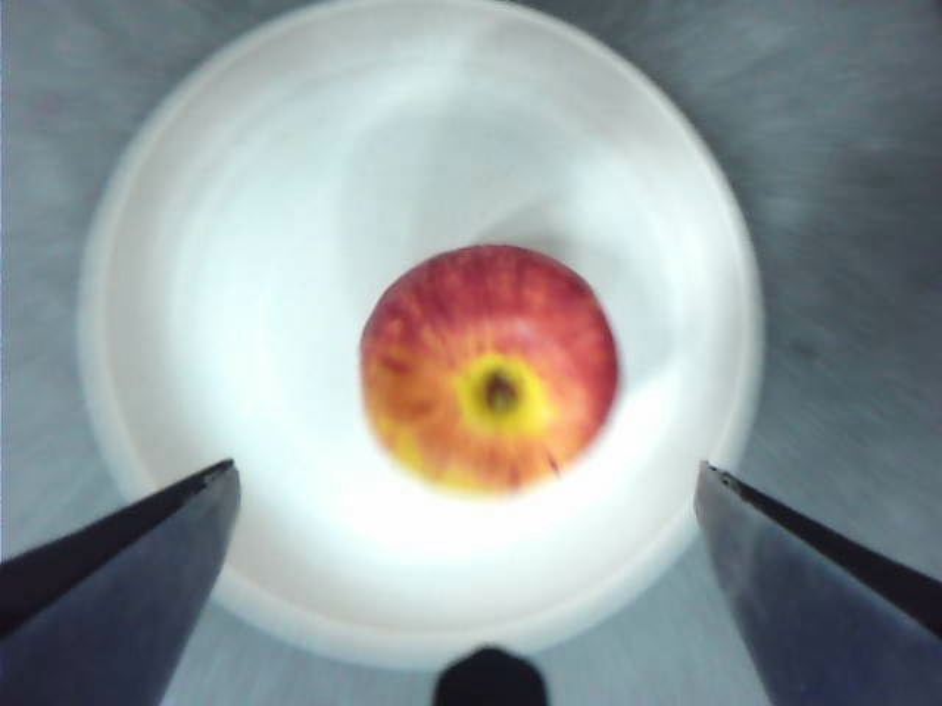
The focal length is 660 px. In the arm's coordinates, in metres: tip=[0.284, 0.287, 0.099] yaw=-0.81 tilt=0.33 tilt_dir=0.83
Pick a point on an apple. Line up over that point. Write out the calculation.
Apple: at (489, 359)
Going straight down, the gripper lands at: (483, 453)
Offset right in the picture: about 0.001 m
Offset up in the picture: about 0.023 m
Picture right, in the arm's axes = (cos(yaw), sin(yaw)) = (cos(-0.81), sin(-0.81)) = (0.689, -0.724)
Picture up, in the arm's axes = (-sin(yaw), cos(yaw)) = (0.724, 0.689)
Move = offset right * picture right + offset up * picture up = 0.001 * (0.689, -0.724) + 0.023 * (0.724, 0.689) = (0.017, 0.015) m
Goal = tip + move = (0.284, 0.287) + (0.017, 0.015) = (0.301, 0.302) m
Distance to move = sqrt(0.017^2 + 0.015^2) = 0.023 m
Lined up already (within 0.02 m)? 0.023 >= 0.02, so no
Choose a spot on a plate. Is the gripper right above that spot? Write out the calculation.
Plate: at (364, 138)
Going straight down, the gripper lands at: (483, 453)
Offset right in the picture: about -0.040 m
Offset up in the picture: about 0.089 m
Picture right, in the arm's axes = (cos(yaw), sin(yaw)) = (cos(-0.81), sin(-0.81)) = (0.689, -0.724)
Picture up, in the arm's axes = (-sin(yaw), cos(yaw)) = (0.724, 0.689)
Move = offset right * picture right + offset up * picture up = -0.040 * (0.689, -0.724) + 0.089 * (0.724, 0.689) = (0.037, 0.090) m
Goal = tip + move = (0.284, 0.287) + (0.037, 0.090) = (0.321, 0.377) m
Distance to move = sqrt(0.037^2 + 0.090^2) = 0.097 m
Lined up (within 0.02 m)? 0.097 >= 0.02, so no
